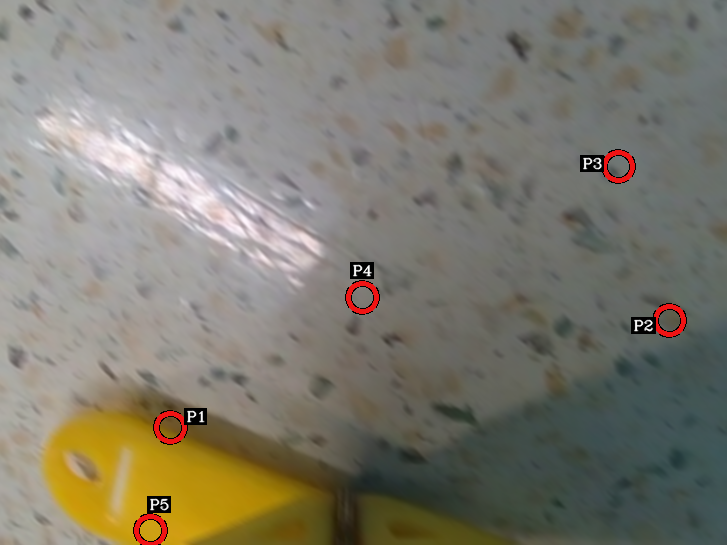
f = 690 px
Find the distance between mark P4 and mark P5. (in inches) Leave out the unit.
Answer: 1.9
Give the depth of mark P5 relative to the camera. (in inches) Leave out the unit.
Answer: 3.9
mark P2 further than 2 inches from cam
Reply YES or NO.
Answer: YES
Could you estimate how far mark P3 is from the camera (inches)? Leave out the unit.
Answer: 3.0
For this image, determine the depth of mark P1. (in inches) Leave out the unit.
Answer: 3.9
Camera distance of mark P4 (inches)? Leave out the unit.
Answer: 3.4
